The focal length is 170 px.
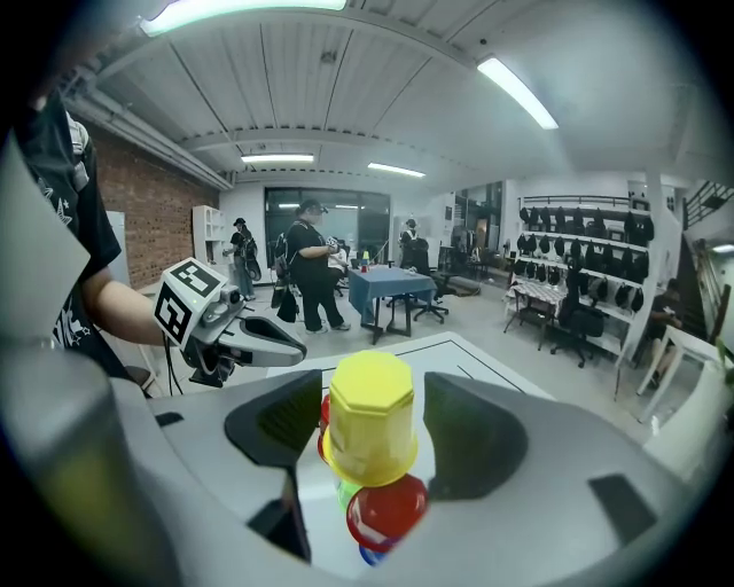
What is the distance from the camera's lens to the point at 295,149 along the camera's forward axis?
2565 millimetres

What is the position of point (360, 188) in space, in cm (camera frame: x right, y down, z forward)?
(-35.6, -286.2, 447.0)

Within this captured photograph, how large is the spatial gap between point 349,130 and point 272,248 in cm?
340.4

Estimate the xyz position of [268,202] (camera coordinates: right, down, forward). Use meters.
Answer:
(-2.738, -2.303, 3.861)

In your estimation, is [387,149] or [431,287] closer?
[431,287]

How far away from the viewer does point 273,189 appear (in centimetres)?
381.5

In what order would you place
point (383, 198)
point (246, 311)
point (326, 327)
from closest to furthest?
1. point (246, 311)
2. point (326, 327)
3. point (383, 198)

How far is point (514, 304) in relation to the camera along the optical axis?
8.076 feet

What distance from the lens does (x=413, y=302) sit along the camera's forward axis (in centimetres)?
311.7

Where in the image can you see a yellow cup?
[369,419]

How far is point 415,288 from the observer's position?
66.24 inches

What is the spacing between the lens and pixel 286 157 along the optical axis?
221.4cm

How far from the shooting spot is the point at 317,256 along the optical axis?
1648mm

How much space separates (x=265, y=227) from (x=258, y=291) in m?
1.705

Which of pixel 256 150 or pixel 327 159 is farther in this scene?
pixel 327 159

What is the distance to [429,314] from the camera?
267.4 cm

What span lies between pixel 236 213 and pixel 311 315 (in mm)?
3854

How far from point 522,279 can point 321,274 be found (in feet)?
9.825
